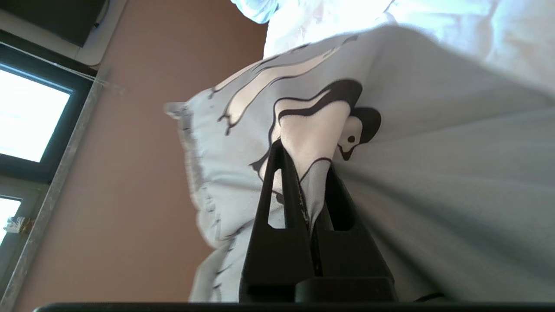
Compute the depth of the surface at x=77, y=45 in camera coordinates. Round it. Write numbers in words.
one hundred thirty-four centimetres
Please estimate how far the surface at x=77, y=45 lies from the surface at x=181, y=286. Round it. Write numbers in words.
one hundred thirty centimetres
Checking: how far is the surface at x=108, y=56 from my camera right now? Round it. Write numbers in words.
one hundred fifty centimetres
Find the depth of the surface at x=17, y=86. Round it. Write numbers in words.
one hundred twenty-nine centimetres
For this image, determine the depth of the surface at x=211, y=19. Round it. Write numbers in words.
two hundred three centimetres
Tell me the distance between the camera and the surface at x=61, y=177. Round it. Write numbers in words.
one hundred twenty-seven centimetres
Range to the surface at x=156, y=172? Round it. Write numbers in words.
one hundred fifty centimetres
